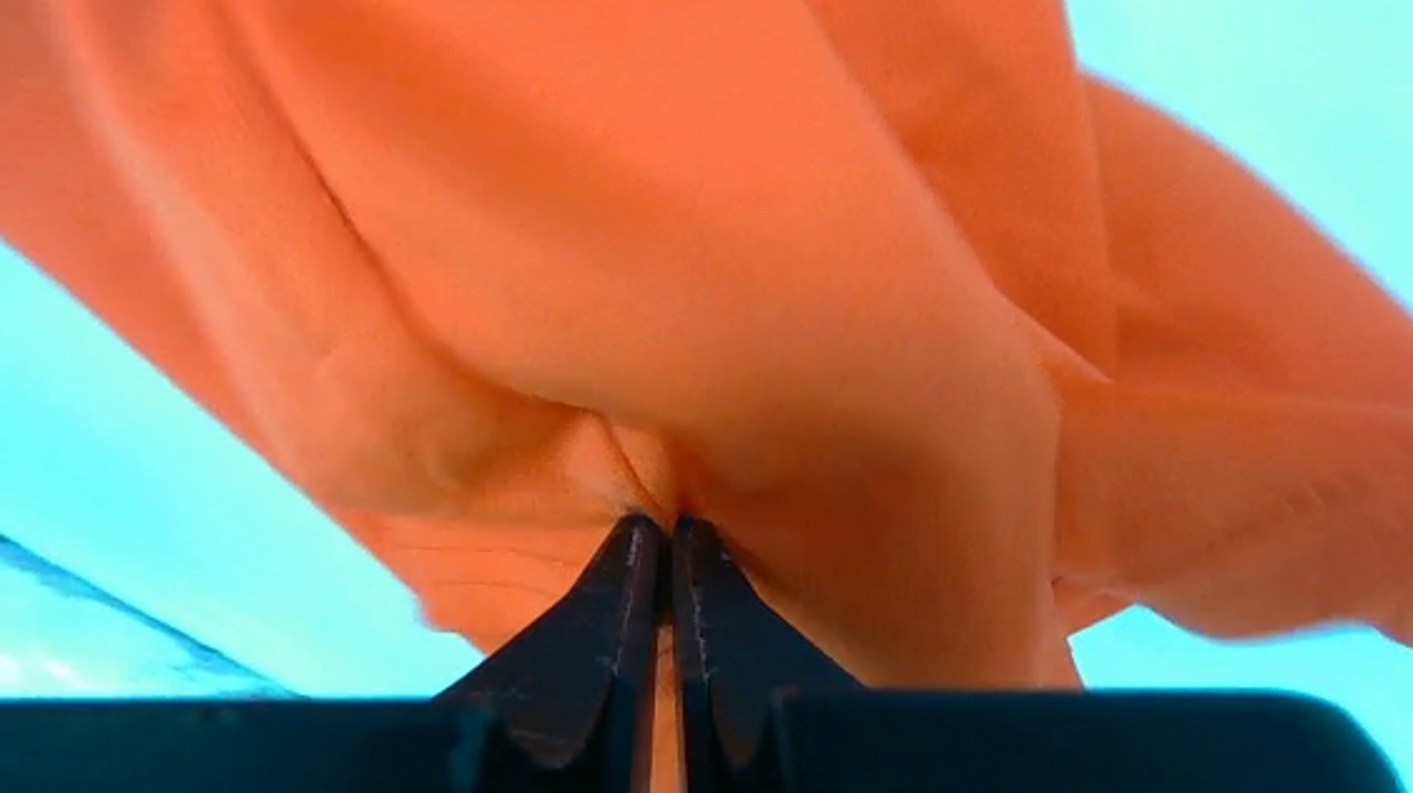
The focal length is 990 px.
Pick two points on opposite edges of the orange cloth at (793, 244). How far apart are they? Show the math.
Actual size ≈ 22.3 cm
Endpoints: (16, 244), (1328, 244)
Size in the image = 1328 - 16 = 1312 px
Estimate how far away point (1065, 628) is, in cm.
17.3
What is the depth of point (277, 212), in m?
0.15
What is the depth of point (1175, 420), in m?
0.15
